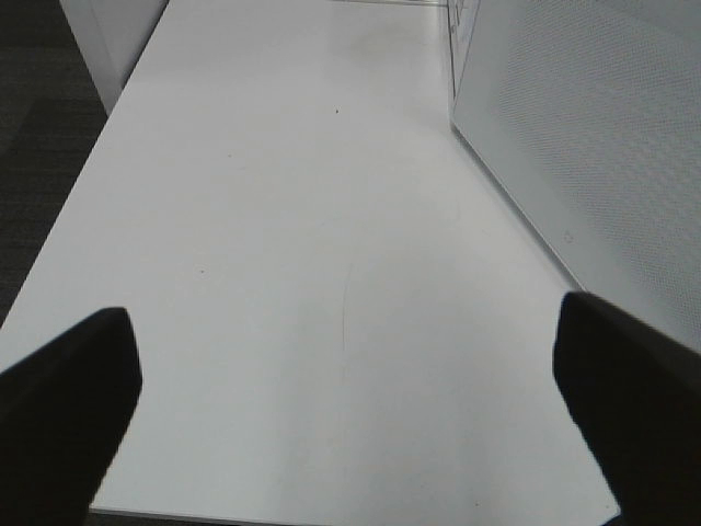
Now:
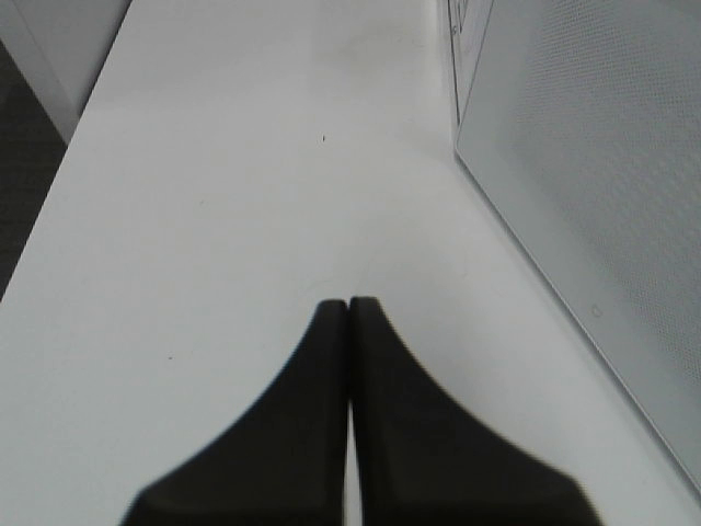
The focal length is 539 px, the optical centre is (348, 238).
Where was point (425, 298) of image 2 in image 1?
[422, 235]
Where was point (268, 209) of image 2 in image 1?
[287, 163]
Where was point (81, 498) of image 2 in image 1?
hidden
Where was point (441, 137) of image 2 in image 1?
[439, 114]
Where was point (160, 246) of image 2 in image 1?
[193, 187]
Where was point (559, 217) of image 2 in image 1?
[537, 161]
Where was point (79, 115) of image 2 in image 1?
[122, 87]
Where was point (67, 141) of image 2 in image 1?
[108, 112]
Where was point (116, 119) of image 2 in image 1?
[156, 90]
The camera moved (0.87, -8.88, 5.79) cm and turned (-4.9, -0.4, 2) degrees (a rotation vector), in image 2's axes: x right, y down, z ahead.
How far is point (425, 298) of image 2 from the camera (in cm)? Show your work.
In image 1: (422, 235)
Lens distortion: small
Without the rotation = (422, 235) rotated by (4.9, 0.4, -2) degrees = (425, 186)
Parallax in y = 186 − 298 = -112 px
Pixels from centre = 186 − 238 = -52 px
Depth = (focal length × move down − pixels from centre × move ahead) ÷ parallax = (539 × (-8.88) − (-52) × 5.79) ÷ (-112) = (-4786.32 − (-301.08)) ÷ (-112) = -4485.24 ÷ (-112) = 40.0 cm
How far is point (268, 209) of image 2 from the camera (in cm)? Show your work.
In image 1: (287, 163)
Lens distortion: small
Without the rotation = (287, 163) rotated by (4.9, 0.4, -2) degrees = (286, 118)
Parallax in y = 118 − 209 = -91 px
Pixels from centre = 118 − 238 = -120 px
Depth = (focal length × move down − pixels from centre × move ahead) ÷ parallax = (539 × (-8.88) − (-120) × 5.79) ÷ (-91) = (-4786.32 − (-694.8)) ÷ (-91) = -4091.52 ÷ (-91) = 45.0 cm
